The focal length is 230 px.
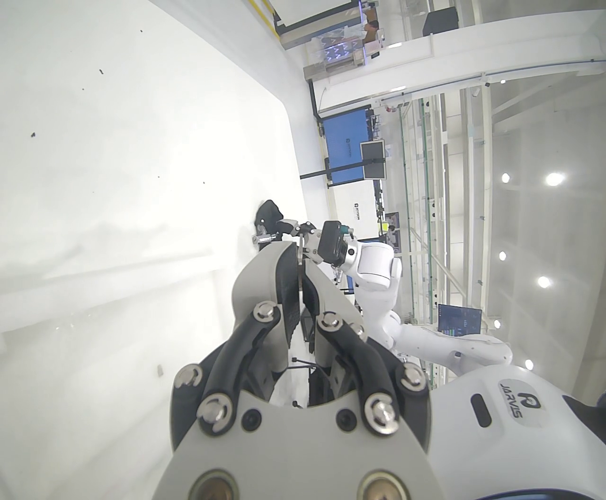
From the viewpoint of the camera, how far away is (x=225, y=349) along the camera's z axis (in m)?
0.079

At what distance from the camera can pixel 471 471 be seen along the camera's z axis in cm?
31.1

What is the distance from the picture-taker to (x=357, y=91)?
328.7 centimetres

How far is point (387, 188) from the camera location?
15.290 ft

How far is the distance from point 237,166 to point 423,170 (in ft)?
16.476

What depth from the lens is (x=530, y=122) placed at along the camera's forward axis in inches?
124.76

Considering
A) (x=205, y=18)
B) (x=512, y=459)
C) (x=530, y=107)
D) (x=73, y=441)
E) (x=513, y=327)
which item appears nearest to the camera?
(x=73, y=441)

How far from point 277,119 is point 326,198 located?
3.670 m

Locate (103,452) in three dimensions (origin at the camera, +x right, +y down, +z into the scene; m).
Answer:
(-0.157, 0.159, 0.165)

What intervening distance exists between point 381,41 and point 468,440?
4.355 m

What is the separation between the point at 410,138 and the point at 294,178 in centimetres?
468.7

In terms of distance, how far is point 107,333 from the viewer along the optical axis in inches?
7.27

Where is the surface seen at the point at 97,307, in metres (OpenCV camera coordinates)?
(-0.167, 0.042, 0.182)

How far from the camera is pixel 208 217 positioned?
1.126 feet

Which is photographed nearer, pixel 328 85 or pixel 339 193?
pixel 328 85

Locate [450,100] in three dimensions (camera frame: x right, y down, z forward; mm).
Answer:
(2844, -2892, 3947)

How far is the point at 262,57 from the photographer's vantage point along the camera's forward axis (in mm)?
2353

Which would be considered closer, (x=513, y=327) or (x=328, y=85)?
(x=328, y=85)

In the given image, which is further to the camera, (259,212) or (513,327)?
(513,327)

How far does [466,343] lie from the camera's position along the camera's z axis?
57.7 cm

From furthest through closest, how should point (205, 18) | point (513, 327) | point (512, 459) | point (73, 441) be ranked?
1. point (513, 327)
2. point (205, 18)
3. point (512, 459)
4. point (73, 441)

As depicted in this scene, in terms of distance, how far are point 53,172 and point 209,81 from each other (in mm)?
308

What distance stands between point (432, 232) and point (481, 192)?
1118 mm
